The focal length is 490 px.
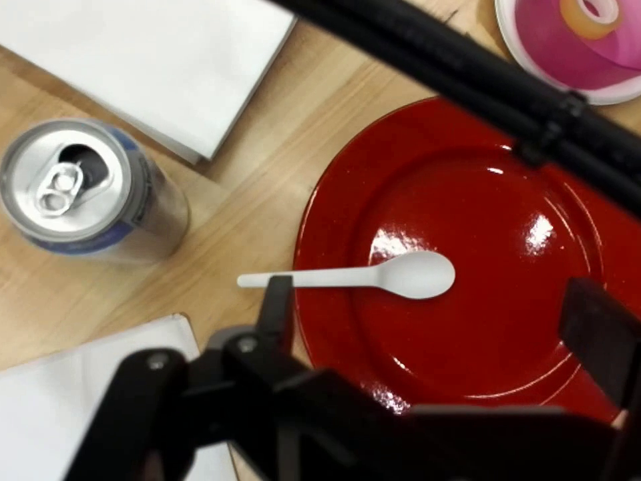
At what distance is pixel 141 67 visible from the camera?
0.317 m

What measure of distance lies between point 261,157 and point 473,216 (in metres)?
0.159

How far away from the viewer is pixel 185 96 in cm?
31.8

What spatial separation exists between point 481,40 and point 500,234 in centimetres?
15.7

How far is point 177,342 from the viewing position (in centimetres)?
32.8

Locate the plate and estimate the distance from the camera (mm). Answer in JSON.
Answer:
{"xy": [485, 347], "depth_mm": 344}

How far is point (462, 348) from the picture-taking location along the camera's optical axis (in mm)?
341

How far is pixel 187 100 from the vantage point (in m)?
0.318

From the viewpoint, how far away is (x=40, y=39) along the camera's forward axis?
0.312 meters

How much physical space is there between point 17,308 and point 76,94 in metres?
0.149

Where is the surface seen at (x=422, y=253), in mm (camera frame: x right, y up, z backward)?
(72, -9, -342)

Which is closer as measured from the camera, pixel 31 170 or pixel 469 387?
pixel 31 170

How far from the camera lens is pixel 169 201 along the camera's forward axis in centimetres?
28.0

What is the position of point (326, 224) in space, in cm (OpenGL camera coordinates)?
(0.4, 1.1, -32.7)

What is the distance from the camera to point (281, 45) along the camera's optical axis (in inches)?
13.31

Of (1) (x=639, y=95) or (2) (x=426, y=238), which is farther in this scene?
(1) (x=639, y=95)

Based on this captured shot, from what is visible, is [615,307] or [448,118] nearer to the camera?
[615,307]

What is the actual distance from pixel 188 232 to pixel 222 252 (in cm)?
2.7
